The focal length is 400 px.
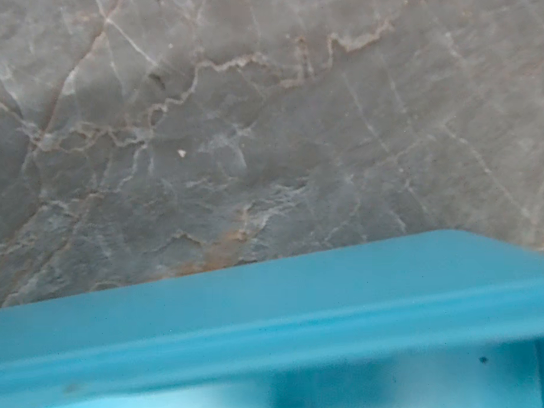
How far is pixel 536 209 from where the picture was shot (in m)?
0.099

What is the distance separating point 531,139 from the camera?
0.098 metres

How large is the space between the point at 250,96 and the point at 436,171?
0.051m

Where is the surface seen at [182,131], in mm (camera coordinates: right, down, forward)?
(-23, -17, 104)

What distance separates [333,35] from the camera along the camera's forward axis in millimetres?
100

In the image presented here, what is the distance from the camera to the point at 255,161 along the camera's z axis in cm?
10.3

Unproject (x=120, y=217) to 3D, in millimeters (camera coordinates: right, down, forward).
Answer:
(-40, 4, 107)

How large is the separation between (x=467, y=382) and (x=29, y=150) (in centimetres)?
12.8

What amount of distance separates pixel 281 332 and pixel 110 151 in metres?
0.075

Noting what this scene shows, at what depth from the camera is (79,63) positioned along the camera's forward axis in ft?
0.345

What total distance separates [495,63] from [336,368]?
8.3cm

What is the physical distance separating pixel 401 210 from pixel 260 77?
1.90 inches

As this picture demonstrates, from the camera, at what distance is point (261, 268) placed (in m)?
0.097

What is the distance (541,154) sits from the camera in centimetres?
9.8

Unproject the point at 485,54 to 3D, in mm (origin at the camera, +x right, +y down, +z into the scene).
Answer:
(53, -34, 98)

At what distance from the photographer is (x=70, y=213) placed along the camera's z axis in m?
0.108

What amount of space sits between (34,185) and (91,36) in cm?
3.9

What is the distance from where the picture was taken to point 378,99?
100 mm
